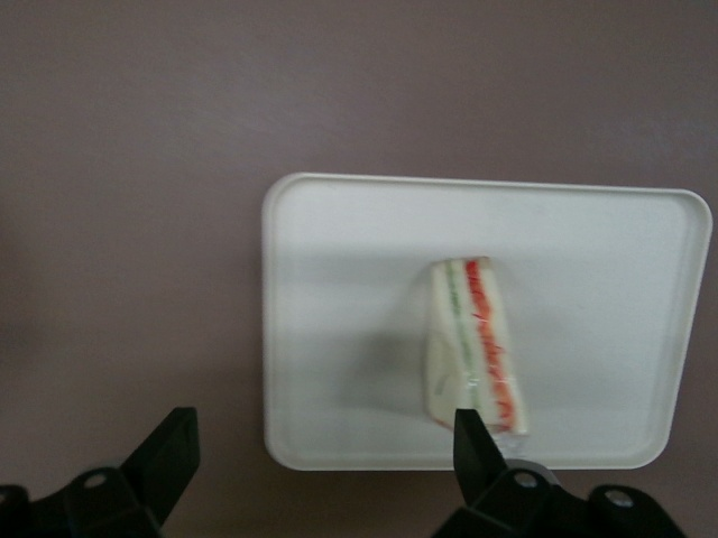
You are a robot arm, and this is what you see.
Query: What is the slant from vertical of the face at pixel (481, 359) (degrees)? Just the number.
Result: 36
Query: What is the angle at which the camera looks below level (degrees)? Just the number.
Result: 79
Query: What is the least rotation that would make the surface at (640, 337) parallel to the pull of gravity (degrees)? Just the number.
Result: 90
